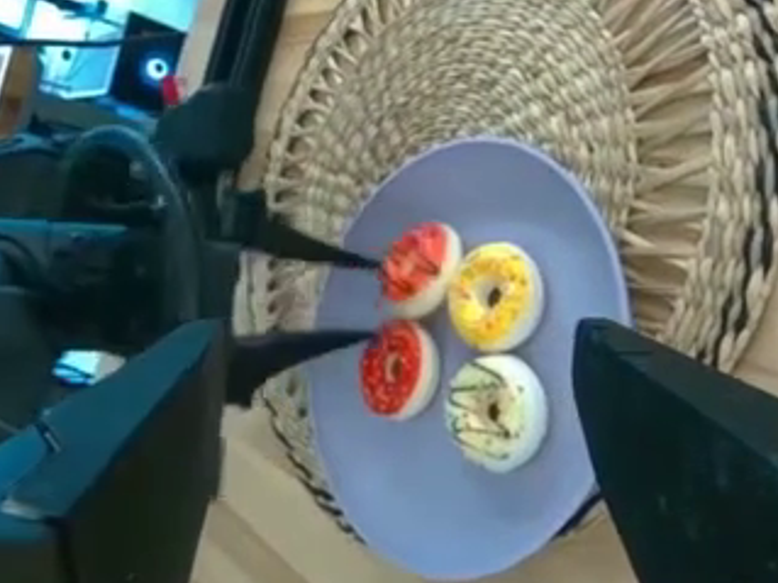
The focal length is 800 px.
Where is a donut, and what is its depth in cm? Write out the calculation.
Location: (498, 411)
Edge pixels: (497, 354), (497, 472)
Size in the image = 472 − 354 = 118 px
Real size ≈ 4.8 cm
Distance from the camera = focal length × real size / size in the image = 800 × 4.8 / 118 = 32.5 cm
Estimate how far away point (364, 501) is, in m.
0.388
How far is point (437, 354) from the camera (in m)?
0.382
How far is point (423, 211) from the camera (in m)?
0.415
